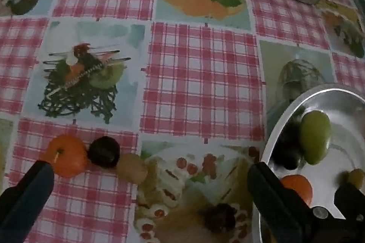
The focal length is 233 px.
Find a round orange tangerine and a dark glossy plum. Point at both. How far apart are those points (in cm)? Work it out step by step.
Round orange tangerine: at (66, 154), depth ≈ 17.3 cm
Dark glossy plum: at (103, 152), depth ≈ 18.3 cm
Difference across the image ≈ 2.8 cm
Depth difference = 18.3 - 17.3 = 1.0 cm
Straight-line distance = √(difference across the image² + depth difference²) = √(2.8² + 1.0²) = 3.0 cm
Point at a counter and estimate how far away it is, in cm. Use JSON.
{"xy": [200, 70], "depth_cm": 23.0}
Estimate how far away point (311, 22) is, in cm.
26.0
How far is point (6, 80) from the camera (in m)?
0.23
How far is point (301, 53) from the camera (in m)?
0.24
